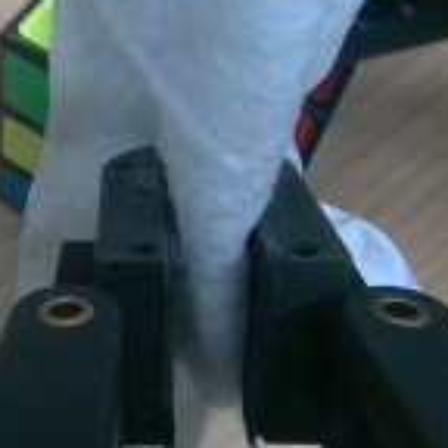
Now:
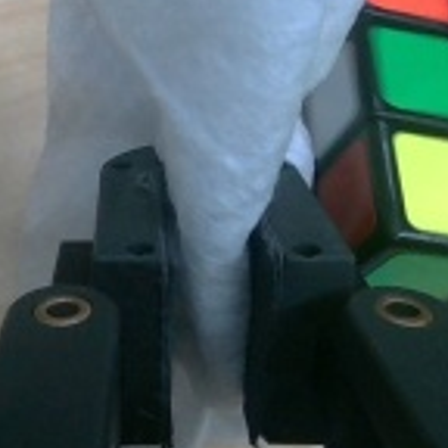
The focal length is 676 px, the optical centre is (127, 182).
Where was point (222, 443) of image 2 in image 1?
hidden
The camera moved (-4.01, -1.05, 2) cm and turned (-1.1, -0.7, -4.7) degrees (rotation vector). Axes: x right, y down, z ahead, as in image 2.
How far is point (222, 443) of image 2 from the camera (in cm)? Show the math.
Same point in image 1: hidden, so can't triangulate
Depth by eye ~ 12.1 cm
